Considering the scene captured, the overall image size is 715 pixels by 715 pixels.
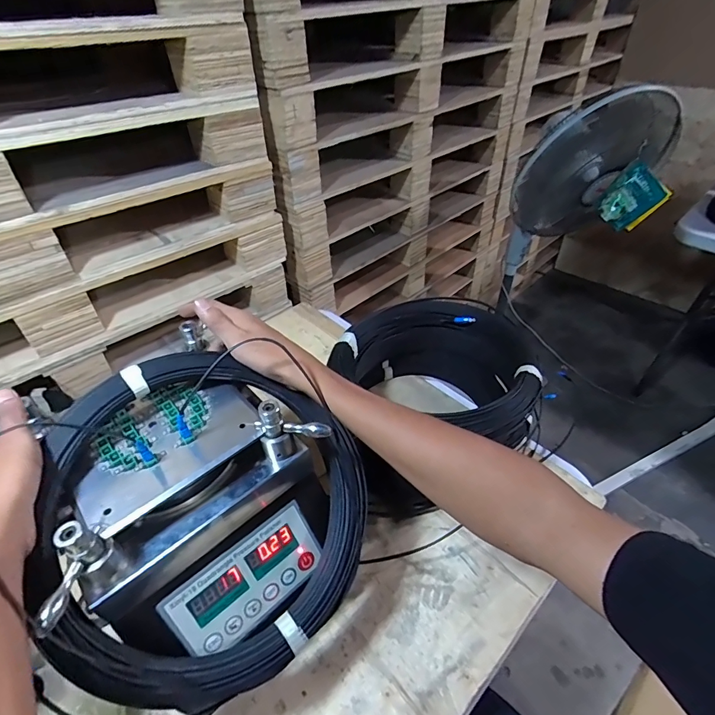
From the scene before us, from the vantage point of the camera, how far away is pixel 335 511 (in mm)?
450

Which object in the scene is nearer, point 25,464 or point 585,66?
point 25,464

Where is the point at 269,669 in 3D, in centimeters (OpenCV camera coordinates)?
(-8.1, 28.8, 38.0)

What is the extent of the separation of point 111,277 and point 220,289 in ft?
0.716

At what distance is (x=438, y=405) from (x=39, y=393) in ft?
2.549

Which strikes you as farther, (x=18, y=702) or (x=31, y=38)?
(x=31, y=38)

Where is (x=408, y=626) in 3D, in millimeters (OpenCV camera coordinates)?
(63, 334, 511)

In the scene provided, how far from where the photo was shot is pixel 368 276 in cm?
140.4

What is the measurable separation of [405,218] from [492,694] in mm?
1199

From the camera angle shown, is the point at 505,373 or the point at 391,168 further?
the point at 391,168

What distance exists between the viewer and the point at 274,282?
3.498 feet

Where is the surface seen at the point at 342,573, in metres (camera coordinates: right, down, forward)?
(-0.015, 0.226, 0.430)

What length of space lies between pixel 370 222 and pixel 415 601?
38.75 inches

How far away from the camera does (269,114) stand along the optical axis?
0.877 meters

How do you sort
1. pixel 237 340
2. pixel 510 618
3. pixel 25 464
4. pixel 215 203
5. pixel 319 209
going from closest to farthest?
pixel 25 464 → pixel 237 340 → pixel 510 618 → pixel 215 203 → pixel 319 209

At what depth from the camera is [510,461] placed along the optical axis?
1.118ft

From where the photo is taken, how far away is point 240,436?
406 millimetres

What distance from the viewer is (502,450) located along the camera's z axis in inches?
13.79

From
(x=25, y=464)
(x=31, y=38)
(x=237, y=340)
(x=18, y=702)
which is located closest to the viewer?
(x=18, y=702)

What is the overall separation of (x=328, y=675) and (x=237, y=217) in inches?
33.28

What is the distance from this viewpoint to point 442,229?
1.490 meters

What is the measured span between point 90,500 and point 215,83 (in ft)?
2.494

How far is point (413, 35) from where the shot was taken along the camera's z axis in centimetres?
100.3
